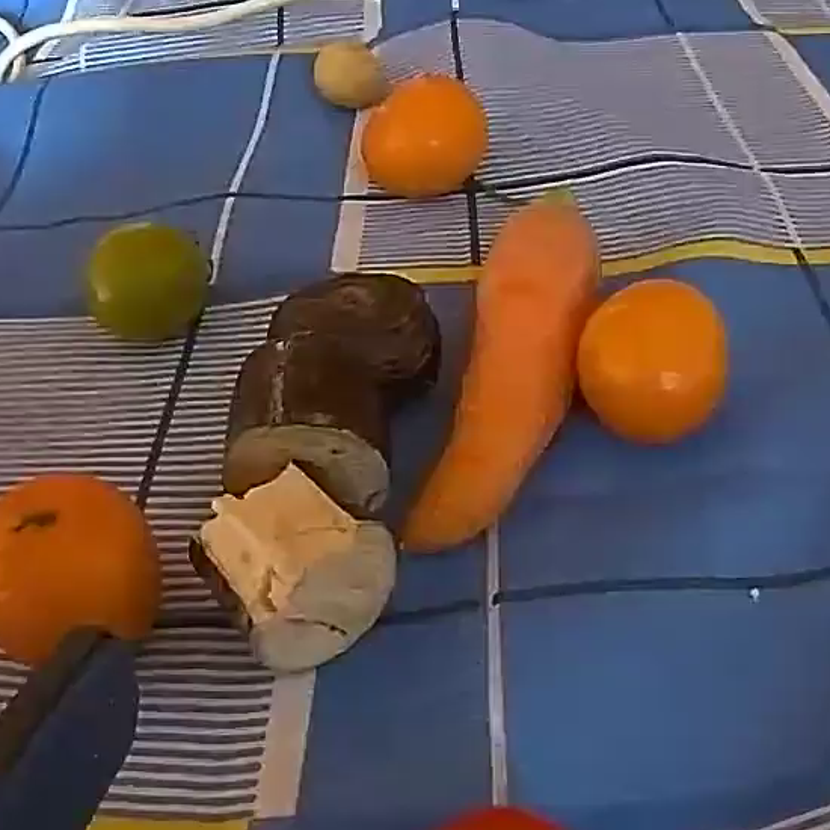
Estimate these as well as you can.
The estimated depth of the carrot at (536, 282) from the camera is 21.6 centimetres.
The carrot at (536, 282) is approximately 2.4 centimetres in width.
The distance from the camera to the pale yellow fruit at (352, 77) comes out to 32.9 centimetres.
